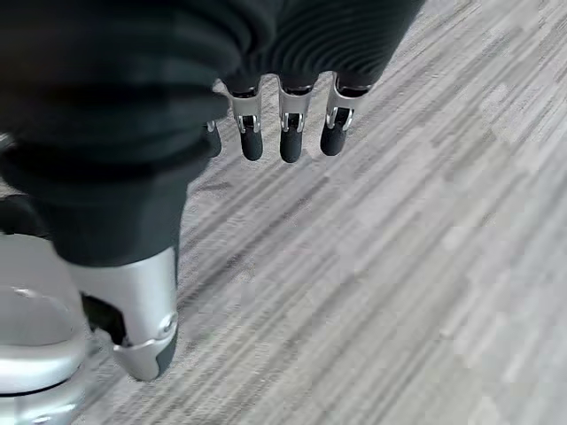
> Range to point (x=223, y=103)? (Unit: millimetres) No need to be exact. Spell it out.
Sixty-seven millimetres.
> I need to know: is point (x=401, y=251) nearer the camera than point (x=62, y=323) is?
No.
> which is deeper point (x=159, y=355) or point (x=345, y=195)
Point (x=345, y=195).
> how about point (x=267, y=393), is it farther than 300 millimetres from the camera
Yes.
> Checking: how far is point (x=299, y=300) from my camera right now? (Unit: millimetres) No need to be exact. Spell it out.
Four hundred fifty-two millimetres.
